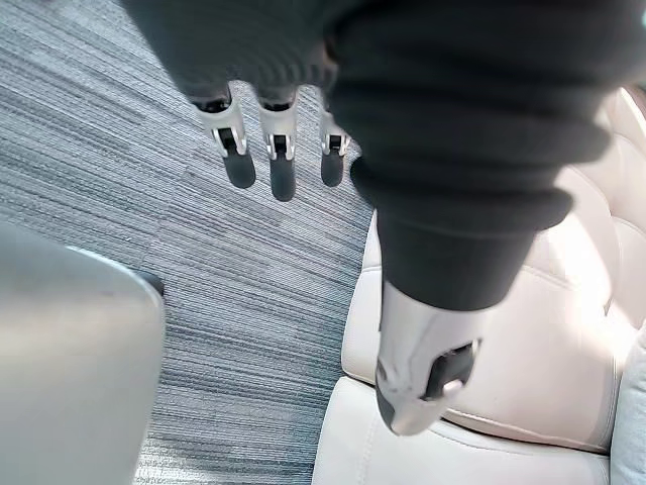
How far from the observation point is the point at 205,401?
0.54 metres

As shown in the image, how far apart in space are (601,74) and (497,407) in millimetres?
399

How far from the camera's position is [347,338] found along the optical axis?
61.2cm

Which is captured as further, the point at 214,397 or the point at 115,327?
the point at 214,397

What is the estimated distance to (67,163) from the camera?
472mm

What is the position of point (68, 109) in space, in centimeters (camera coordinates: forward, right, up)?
(48.1, -41.4, 22.2)

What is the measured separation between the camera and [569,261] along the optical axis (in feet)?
1.37

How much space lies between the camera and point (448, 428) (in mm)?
375

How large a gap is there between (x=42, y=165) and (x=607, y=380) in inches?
34.90

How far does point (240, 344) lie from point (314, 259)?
0.23 m

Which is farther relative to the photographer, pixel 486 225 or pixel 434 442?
pixel 434 442

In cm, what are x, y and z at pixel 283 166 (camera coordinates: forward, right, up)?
(16.8, -2.7, 4.7)

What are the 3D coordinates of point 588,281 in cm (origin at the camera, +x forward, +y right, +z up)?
(43.5, 36.5, -4.3)

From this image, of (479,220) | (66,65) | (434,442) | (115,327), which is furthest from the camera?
(66,65)

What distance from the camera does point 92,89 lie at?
0.50m

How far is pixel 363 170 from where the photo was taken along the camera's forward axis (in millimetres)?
69

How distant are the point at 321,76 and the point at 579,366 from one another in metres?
0.51

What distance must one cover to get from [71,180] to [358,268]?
0.56 metres

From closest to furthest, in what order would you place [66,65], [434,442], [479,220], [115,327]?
[479,220], [115,327], [434,442], [66,65]

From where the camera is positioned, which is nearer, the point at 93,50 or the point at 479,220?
the point at 479,220

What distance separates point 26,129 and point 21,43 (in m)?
0.14

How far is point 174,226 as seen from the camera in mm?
545

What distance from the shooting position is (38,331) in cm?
15.1
